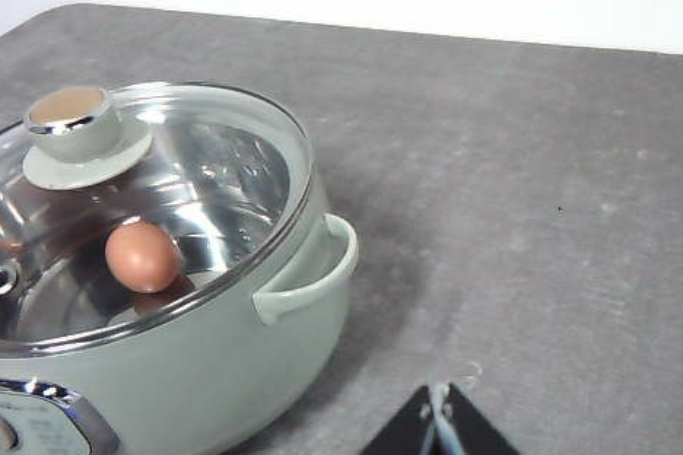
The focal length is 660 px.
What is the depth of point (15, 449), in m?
0.339
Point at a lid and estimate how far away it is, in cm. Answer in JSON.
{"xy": [203, 161], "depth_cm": 45.9}
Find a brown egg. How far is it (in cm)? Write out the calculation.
Position in the image: (142, 255)
Opposite edges: (126, 225), (159, 290)
Apparent size = √((159 - 126)² + (290 - 225)²) = 73 px
Actual size ≈ 4.6 cm
Distance from the camera = focal length · actual size / apparent size = 660 · 4.6 / 73 = 41.6 cm
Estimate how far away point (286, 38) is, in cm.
81.3
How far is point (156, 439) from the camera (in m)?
0.350
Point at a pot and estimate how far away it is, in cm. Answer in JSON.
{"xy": [94, 378], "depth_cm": 31.4}
